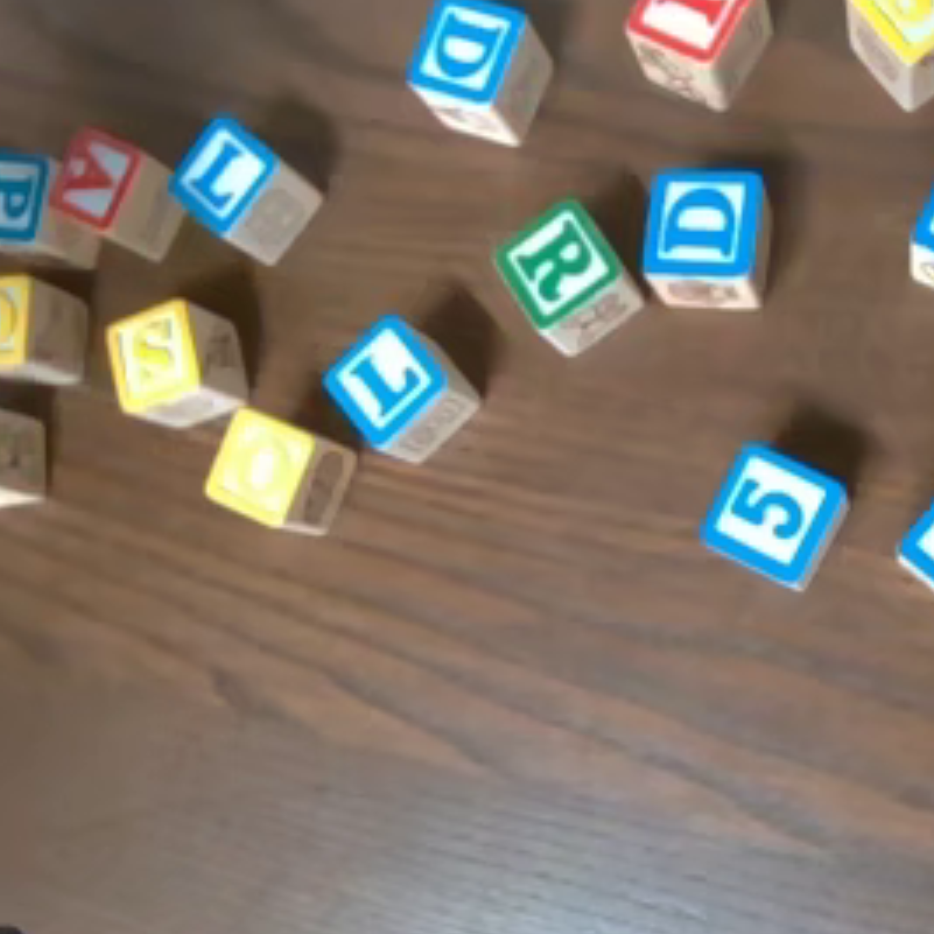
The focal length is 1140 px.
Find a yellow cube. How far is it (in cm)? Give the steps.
Location: (281, 473)
Edge pixels: (218, 451), (342, 500)
Apparent size = √((342 - 218)² + (500 - 451)²) = 133 px
Physical size ≈ 4.1 cm
Depth = focal length · physical size / apparent size = 1140 · 4.1 / 133 = 35.1 cm
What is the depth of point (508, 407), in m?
0.36
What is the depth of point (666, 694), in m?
0.34
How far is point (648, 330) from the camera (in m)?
0.35
